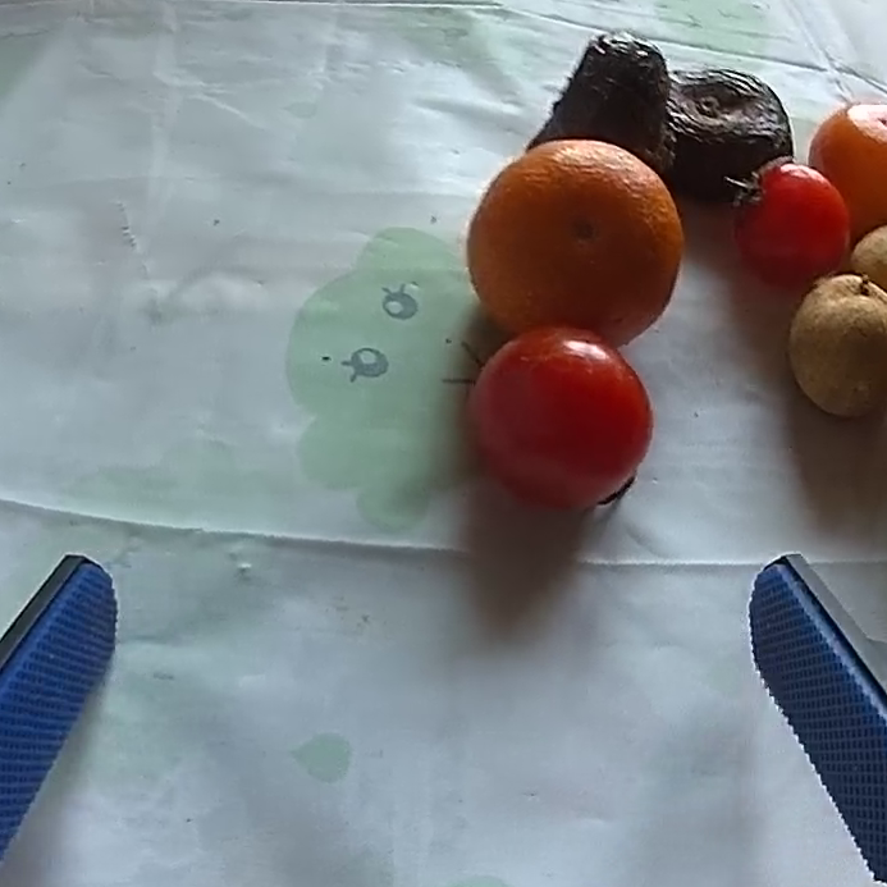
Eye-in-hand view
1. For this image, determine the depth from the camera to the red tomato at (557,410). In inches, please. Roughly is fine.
5
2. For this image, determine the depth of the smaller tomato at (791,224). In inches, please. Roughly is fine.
6
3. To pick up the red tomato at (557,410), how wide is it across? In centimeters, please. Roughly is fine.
3
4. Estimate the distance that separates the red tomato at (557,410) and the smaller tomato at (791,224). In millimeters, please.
80
